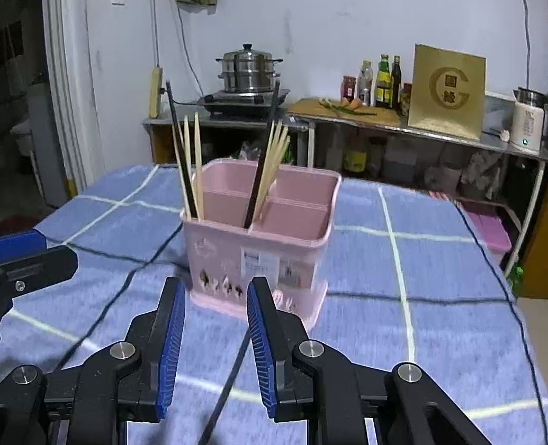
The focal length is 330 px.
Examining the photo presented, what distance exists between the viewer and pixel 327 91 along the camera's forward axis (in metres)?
1.54

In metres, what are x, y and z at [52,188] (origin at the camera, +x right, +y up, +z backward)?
(-1.401, 0.207, -1.723)

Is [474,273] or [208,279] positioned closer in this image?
[208,279]

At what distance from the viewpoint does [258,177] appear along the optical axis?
0.983 ft

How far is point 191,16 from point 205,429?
6.164 feet

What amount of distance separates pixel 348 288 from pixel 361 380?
32.4 cm

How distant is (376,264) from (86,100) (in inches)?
46.54

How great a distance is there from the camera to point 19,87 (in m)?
2.14

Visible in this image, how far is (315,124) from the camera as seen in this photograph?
122.4cm

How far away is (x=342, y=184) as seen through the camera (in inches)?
24.41

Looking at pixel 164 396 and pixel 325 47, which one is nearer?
pixel 164 396

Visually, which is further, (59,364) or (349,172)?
(349,172)

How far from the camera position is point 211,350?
0.30 metres

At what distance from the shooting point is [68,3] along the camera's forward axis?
0.84 m

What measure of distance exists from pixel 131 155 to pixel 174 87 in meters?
0.44

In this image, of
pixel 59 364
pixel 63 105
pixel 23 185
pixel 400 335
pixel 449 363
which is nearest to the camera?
pixel 59 364

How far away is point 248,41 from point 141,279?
5.040 ft

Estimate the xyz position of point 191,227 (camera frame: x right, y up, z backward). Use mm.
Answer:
(-80, -5, -313)

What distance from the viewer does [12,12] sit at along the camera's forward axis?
1.69 m

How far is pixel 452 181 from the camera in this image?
4.559ft

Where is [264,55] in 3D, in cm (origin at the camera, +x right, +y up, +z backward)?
(-1.6, 71.8, -128.4)

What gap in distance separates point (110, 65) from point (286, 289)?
3.975 ft

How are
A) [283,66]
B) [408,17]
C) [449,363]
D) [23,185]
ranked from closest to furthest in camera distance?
1. [449,363]
2. [408,17]
3. [283,66]
4. [23,185]
